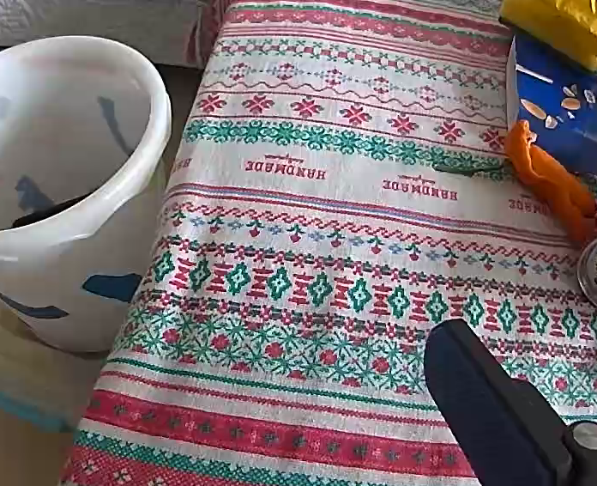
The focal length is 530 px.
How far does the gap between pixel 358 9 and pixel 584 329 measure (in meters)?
0.271

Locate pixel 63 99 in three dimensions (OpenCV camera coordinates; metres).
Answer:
(-0.184, -0.112, 0.375)

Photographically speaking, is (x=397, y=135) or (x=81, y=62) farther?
(x=81, y=62)

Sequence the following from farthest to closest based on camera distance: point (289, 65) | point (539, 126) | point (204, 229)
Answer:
point (289, 65) → point (539, 126) → point (204, 229)

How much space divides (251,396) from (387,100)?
196 mm

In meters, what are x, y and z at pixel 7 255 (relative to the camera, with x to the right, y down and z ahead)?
(-0.153, 0.010, 0.250)

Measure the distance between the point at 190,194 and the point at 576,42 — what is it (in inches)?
10.68

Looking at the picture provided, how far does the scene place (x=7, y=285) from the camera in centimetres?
29.1

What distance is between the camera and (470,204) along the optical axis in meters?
0.270

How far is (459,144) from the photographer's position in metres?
0.295

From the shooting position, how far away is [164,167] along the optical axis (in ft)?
0.984

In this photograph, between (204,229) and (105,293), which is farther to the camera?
(105,293)

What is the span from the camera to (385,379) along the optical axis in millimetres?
211

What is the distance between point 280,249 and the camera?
0.244 meters

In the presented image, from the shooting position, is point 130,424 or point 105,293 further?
point 105,293

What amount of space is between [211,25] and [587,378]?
1.772 ft

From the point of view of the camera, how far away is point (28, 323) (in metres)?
0.370

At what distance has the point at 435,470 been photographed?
7.45 inches

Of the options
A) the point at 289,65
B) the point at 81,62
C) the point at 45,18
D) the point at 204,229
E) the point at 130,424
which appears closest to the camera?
the point at 130,424

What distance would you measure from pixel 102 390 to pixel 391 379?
0.118 meters

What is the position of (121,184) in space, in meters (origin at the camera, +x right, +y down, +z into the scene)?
(-0.094, -0.031, 0.269)

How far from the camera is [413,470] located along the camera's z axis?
0.189m
